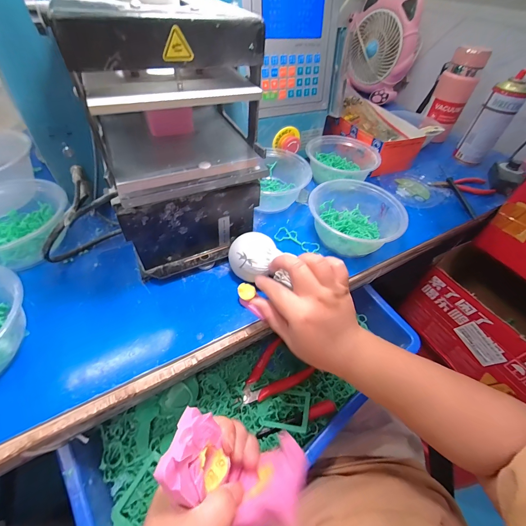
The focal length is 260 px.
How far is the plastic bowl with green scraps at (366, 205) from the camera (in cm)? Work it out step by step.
Edge pixels: (311, 214), (408, 214)
True size ≈ 14.6 cm
Size in pixels = 408 - 311 = 97 px
Depth = focal length · true size / size in pixels = 260 · 14.6 / 97 = 39.1 cm
